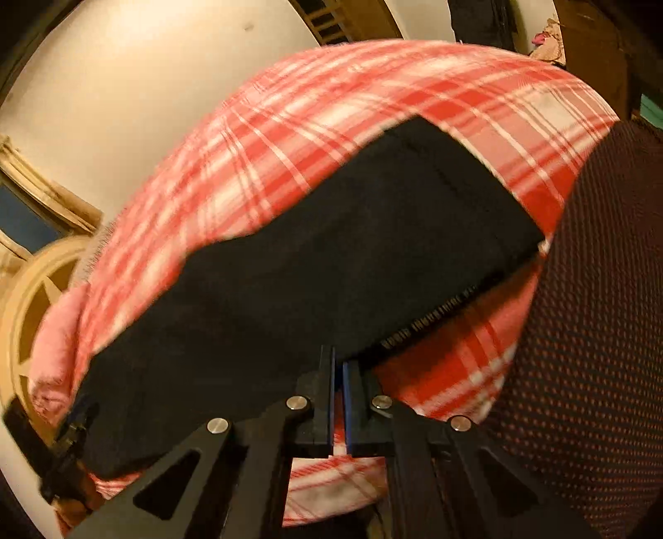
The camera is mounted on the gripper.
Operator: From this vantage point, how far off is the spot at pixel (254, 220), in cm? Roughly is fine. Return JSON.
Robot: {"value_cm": 24}
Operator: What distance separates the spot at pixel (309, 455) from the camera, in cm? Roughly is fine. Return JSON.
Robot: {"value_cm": 6}
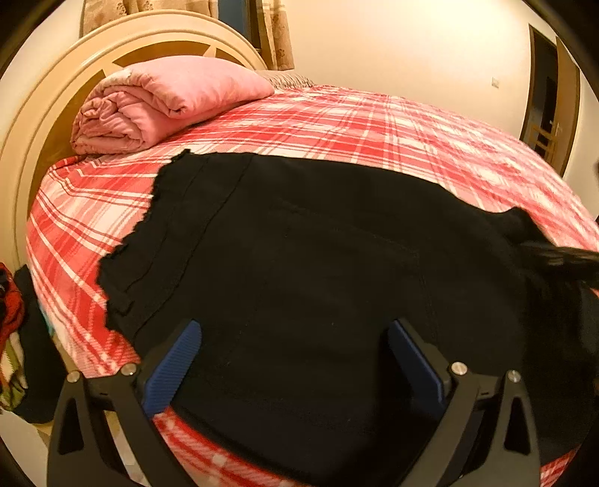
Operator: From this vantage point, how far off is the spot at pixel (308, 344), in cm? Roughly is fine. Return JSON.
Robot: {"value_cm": 10}
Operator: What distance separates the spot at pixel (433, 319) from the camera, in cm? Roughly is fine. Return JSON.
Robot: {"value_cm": 10}
